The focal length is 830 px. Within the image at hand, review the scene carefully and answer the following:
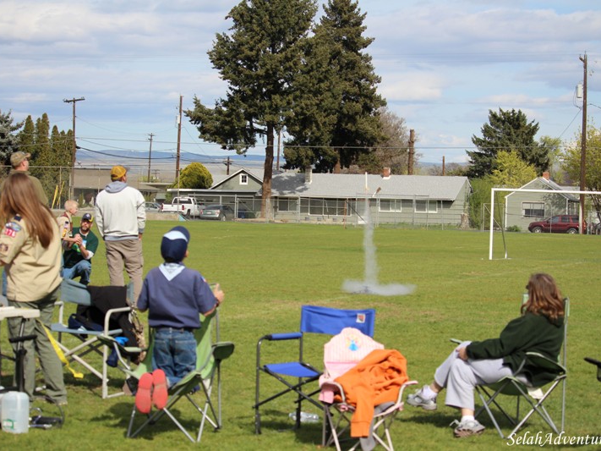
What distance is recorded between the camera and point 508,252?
2930 cm

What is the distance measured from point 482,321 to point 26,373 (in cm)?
704

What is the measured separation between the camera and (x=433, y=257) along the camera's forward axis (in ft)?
82.8

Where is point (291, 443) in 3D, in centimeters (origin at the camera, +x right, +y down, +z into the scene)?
(-7, 153, 581)

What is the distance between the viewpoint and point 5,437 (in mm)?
5691

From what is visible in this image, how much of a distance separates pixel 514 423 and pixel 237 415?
213 cm

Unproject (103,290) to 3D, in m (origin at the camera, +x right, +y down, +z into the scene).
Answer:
(-1.80, 0.59, 7.58)

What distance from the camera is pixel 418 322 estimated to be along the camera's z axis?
1146cm

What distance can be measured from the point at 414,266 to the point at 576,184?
192ft

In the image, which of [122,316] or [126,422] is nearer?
[126,422]

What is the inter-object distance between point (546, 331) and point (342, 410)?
67.4 inches

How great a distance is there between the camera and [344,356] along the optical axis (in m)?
5.96

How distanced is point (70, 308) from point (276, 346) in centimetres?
388

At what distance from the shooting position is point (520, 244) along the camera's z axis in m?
35.5

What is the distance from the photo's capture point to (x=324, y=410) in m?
5.56

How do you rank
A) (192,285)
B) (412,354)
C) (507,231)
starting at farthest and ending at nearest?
(507,231) > (412,354) > (192,285)

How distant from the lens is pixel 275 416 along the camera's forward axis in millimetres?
6601

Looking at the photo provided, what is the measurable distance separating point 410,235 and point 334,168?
37958mm

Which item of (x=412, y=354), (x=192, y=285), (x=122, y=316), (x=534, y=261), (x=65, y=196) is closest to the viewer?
(x=192, y=285)

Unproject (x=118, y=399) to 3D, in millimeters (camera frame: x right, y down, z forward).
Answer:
(-1525, 1461, 6969)

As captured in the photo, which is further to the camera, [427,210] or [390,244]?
[427,210]

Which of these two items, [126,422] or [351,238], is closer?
[126,422]

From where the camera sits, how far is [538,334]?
6.06 metres
